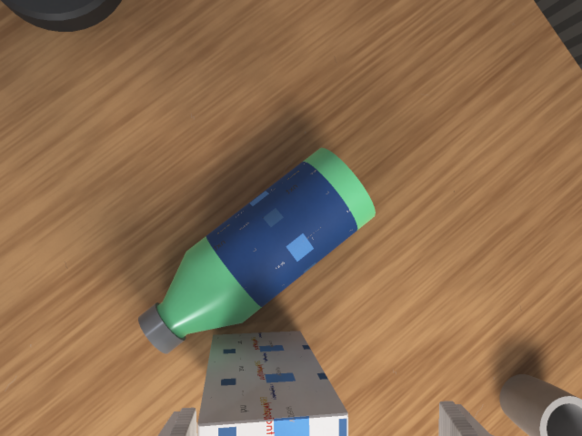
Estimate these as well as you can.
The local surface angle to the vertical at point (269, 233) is 75 deg.
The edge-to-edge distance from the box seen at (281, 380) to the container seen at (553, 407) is 15.7 centimeters.
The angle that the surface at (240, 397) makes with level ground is 90 deg.
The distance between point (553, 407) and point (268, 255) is 22.0 centimeters.
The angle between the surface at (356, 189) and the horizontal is 8 deg.
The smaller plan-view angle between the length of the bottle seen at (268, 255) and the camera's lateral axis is 38 deg.
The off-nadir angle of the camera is 8 deg.
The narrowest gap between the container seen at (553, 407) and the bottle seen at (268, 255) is 17.2 centimeters.
